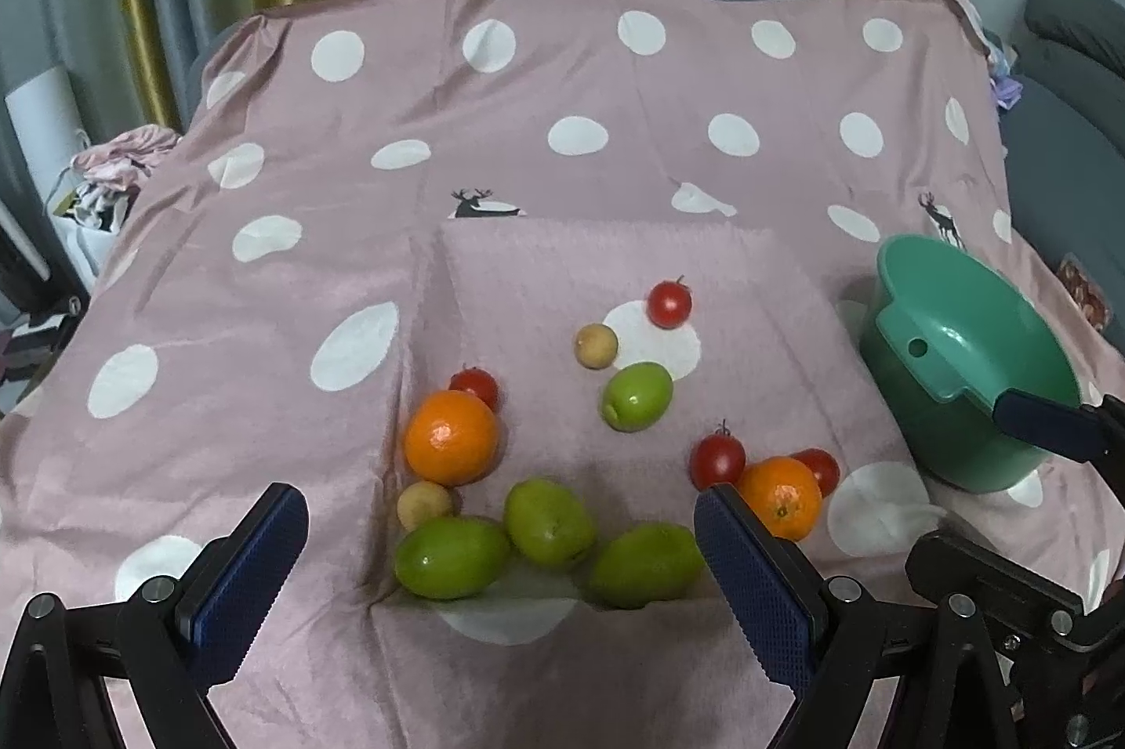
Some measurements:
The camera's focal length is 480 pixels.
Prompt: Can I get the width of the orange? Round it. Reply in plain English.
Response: Probably around 5 cm.

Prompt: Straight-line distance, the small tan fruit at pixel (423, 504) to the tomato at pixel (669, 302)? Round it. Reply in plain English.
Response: Approximately 20 cm.

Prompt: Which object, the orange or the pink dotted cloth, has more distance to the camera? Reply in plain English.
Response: The more distant is the pink dotted cloth.

